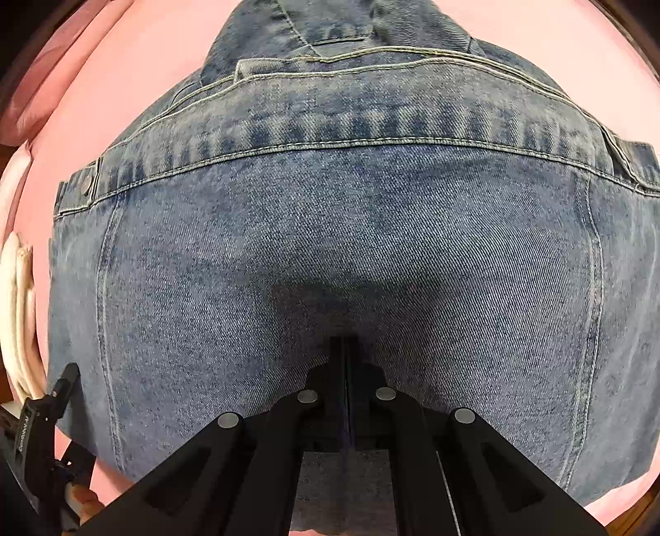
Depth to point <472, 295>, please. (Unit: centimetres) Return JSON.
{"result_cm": 9.5}
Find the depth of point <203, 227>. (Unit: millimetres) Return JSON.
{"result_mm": 124}
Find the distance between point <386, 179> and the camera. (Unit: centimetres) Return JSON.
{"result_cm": 10.2}
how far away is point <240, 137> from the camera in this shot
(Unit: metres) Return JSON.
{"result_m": 0.115}
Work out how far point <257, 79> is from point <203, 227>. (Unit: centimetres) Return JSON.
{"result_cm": 9.4}
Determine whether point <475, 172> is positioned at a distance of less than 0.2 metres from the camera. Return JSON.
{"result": true}
